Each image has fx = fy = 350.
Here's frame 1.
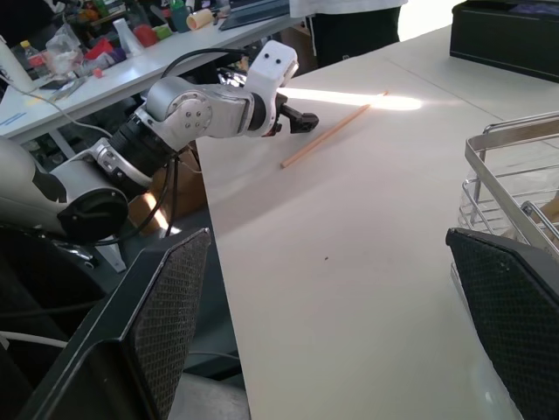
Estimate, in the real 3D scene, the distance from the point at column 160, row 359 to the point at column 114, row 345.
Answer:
0.013 m
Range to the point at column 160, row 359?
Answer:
0.066 m
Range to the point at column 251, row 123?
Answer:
0.430 m
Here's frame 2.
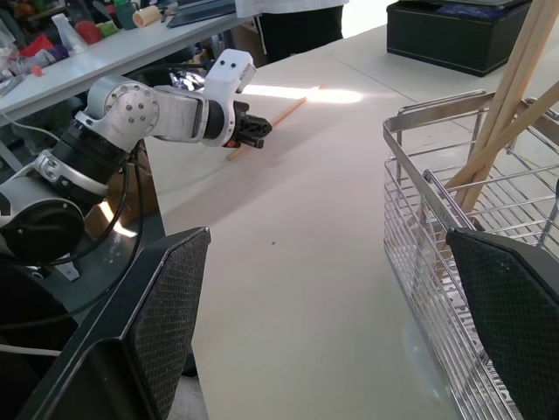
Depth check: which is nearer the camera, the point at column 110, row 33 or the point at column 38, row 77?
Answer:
the point at column 38, row 77
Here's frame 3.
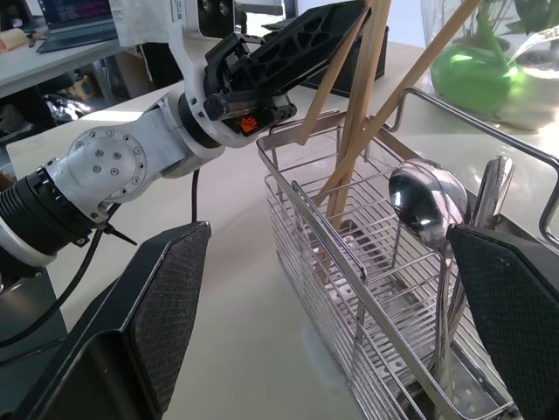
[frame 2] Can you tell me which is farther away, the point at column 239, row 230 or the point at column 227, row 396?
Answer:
the point at column 239, row 230
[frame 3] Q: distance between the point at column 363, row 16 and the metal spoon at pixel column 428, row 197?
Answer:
0.093 m
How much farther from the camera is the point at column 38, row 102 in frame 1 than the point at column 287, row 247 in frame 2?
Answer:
0.777 m
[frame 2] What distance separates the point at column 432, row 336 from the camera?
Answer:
0.245 m
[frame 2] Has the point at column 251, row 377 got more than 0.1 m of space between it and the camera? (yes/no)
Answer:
yes
